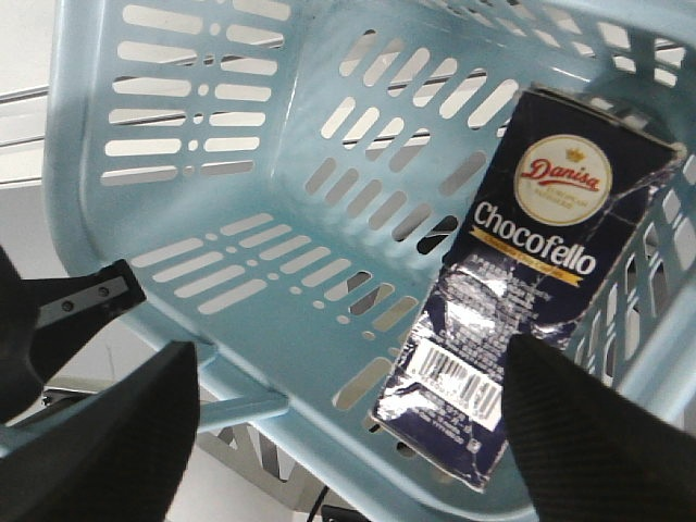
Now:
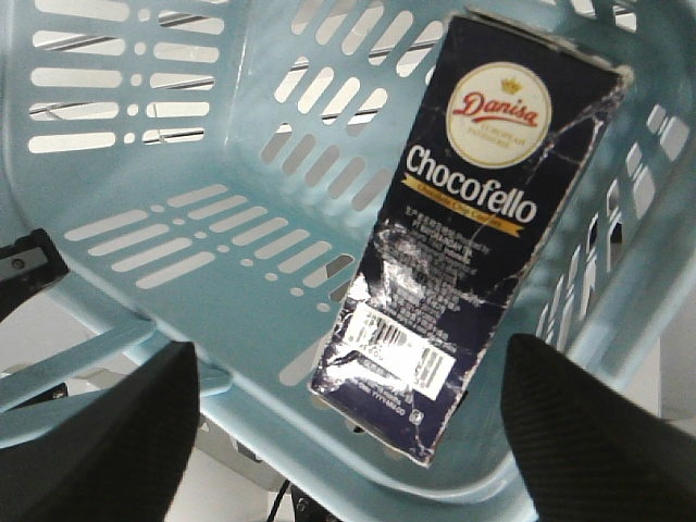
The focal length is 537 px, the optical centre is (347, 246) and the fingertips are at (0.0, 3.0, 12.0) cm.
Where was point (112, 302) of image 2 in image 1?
[176, 326]
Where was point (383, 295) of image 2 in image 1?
[446, 332]
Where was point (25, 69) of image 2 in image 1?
[104, 110]
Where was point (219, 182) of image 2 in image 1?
[265, 211]
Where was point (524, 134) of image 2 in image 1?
[586, 197]
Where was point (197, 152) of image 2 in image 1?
[246, 183]
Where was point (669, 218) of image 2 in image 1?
out of view
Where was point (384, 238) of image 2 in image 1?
[449, 282]
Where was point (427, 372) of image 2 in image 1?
[486, 405]
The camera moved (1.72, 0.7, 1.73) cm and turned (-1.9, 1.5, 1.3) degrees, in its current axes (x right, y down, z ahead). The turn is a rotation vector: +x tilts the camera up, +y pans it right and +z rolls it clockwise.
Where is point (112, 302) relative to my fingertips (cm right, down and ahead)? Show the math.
In image 1: (176, 326)
Lens distortion: small
With the camera's turn undone = (176, 326) rotated by (1.9, -1.5, -1.3) degrees = (163, 313)
Disparity in x = 163 - 112 = 51 px
Pixels from centre = 163 - 347 = -184 px
Depth = (focal length * move right - pixels from centre * move ahead) / disparity = (537 * 1.72 - (-184) * 1.73) / 51 = (923.64 - (-318.32)) / 51 = 1241.96 / 51 = 24.4 cm
Right of the camera = (x - centre x) * depth / focal length = (112 - 347) * 24.4 / 537 = -10.7 cm
Down from the camera = (y - centre y) * depth / focal length = (302 - 246) * 24.4 / 537 = 2.5 cm
From the fingertips = (right, down, depth) - fingertips = (-10.7, 2.5, 24.4) - (0.0, 3.0, 12.0) = (-10.7, -0.5, 12.4) cm
Is that point where the fingertips would close? no
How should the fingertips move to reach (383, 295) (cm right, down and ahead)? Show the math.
In image 1: (446, 332)
Lens distortion: small
With the camera's turn undone = (446, 332) rotated by (1.9, -1.5, -1.3) degrees = (433, 311)
Disparity in x = 433 - 383 = 50 px
Pixels from centre = 433 - 347 = 86 px
Depth = (focal length * move right - pixels from centre * move ahead) / disparity = (537 * 1.72 - 86 * 1.73) / 50 = (923.64 - 148.78) / 50 = 774.86 / 50 = 15.5 cm
Right of the camera = (x - centre x) * depth / focal length = (383 - 347) * 15.5 / 537 = 1.0 cm
Down from the camera = (y - centre y) * depth / focal length = (295 - 246) * 15.5 / 537 = 1.4 cm
From the fingertips = (right, down, depth) - fingertips = (1.0, 1.4, 15.5) - (0.0, 3.0, 12.0) = (1.0, -1.6, 3.5) cm
Is that point where the fingertips would close? no
